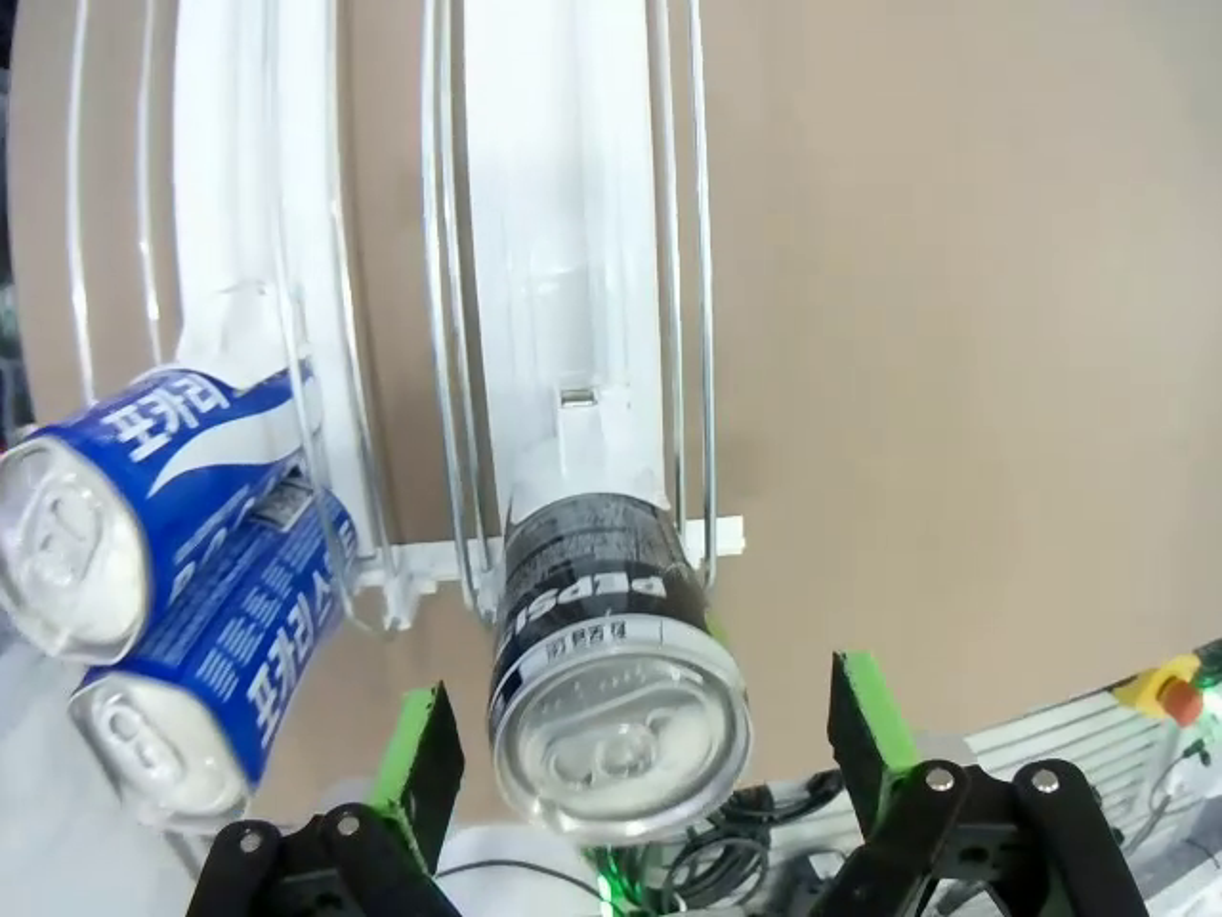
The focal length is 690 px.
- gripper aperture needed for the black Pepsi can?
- 2.0 inches
